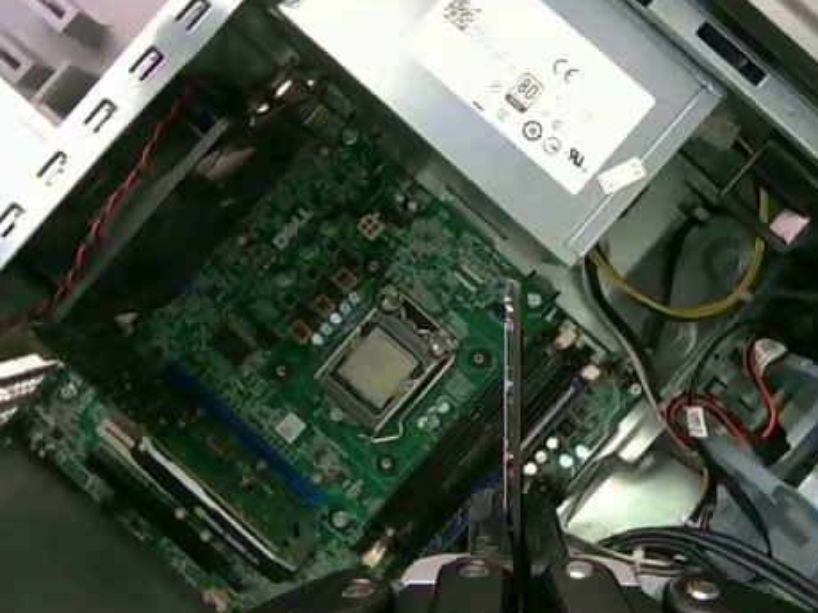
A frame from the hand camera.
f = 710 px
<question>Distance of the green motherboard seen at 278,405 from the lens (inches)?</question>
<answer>14.8</answer>
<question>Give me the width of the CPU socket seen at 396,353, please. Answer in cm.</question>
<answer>6.6</answer>
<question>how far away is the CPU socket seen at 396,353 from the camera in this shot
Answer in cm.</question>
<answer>37.3</answer>
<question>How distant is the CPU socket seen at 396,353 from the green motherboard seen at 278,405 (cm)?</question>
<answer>6.9</answer>
